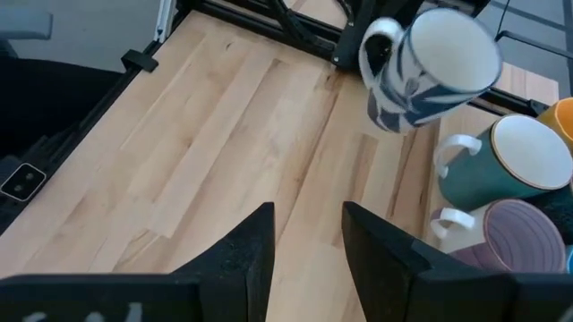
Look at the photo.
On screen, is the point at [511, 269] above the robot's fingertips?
No.
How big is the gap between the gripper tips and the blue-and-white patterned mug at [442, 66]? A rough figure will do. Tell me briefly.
20 centimeters away.
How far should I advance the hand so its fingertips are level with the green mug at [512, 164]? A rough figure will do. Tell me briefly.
Approximately 19 centimeters.
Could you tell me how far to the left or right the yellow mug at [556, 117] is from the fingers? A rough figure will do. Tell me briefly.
35 centimeters to the right.
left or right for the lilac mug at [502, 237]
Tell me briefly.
From what I can see, right.
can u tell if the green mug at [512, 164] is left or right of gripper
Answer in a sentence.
I'd say right.
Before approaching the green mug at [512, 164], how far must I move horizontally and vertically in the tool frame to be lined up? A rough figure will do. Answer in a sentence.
Shift 24 centimeters to the right and 6 centimeters down.
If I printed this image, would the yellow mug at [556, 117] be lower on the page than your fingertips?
No.
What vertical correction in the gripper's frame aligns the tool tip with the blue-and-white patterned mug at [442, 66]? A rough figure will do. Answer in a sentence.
Shift 5 centimeters up.
